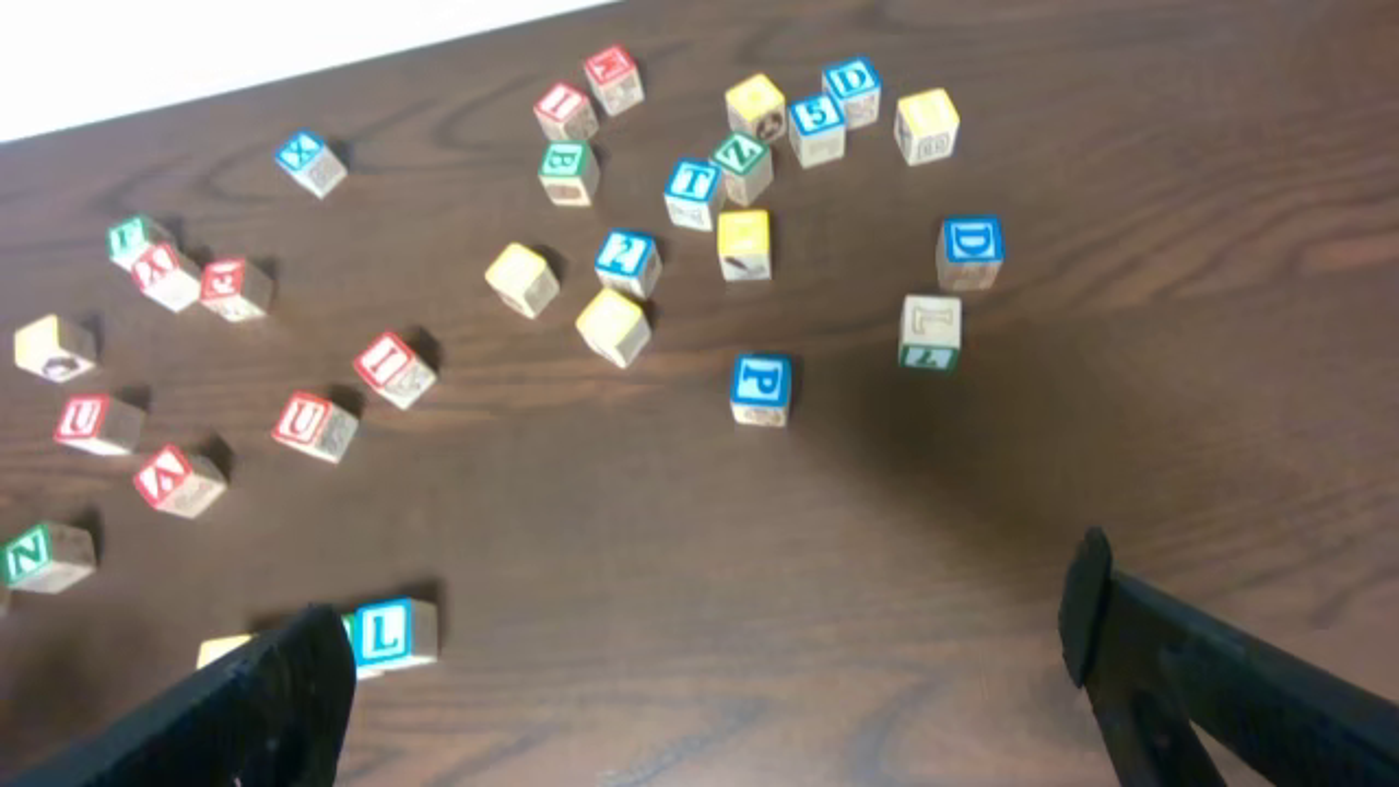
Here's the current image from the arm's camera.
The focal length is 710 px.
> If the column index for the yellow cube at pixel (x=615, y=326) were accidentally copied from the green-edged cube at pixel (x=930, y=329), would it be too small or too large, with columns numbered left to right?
Too large.
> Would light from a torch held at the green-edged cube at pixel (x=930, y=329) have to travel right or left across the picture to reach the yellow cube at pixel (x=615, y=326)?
Left.
